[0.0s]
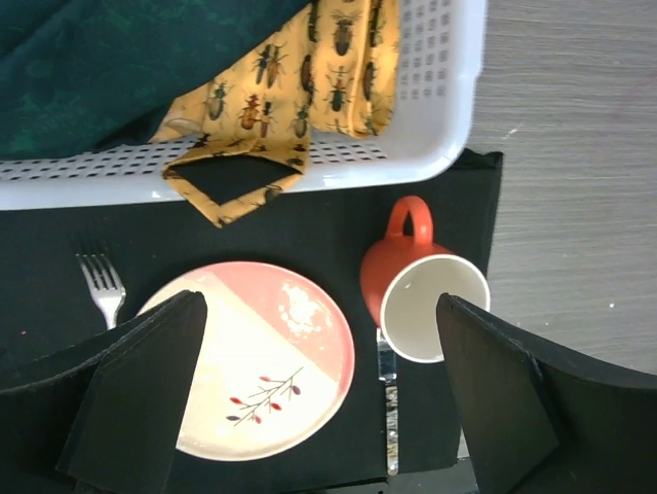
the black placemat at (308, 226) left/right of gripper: left
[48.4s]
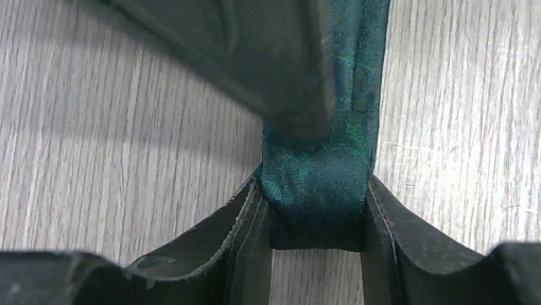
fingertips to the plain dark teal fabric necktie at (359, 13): 0.06 meters
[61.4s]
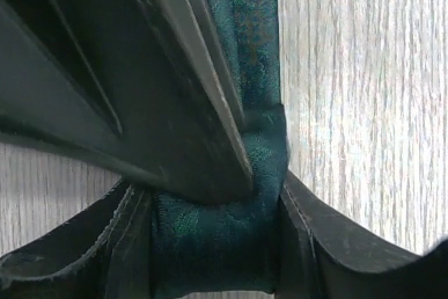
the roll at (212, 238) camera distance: 0.12 meters
